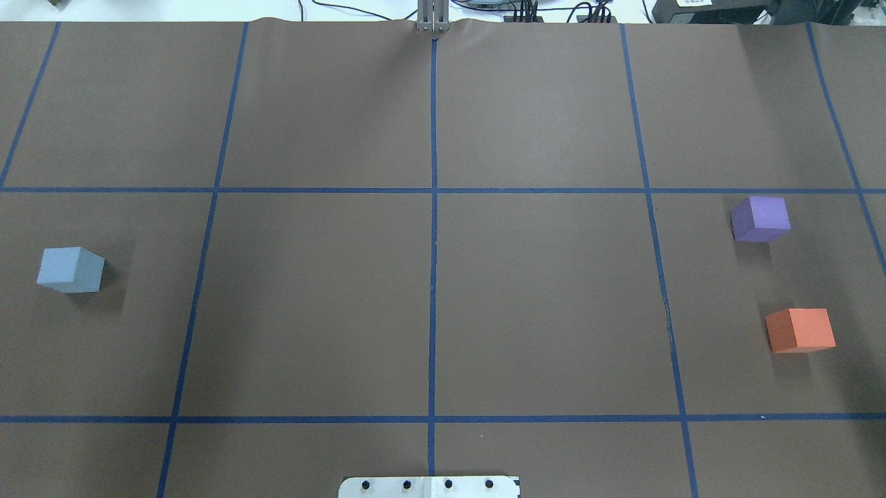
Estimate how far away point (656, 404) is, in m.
0.768
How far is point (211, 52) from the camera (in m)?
1.010
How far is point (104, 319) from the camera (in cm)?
80.7
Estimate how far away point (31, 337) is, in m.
0.792
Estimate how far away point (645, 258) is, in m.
0.859
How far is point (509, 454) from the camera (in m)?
0.739
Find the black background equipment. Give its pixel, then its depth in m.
(781, 12), 1.147 m
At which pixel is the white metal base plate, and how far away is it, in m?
(433, 487), 0.705 m
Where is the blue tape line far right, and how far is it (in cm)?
(866, 213), 89.6 cm
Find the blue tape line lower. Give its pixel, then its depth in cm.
(3, 418), 74.3 cm
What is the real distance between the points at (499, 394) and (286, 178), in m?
0.551
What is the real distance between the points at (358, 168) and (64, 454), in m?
0.654
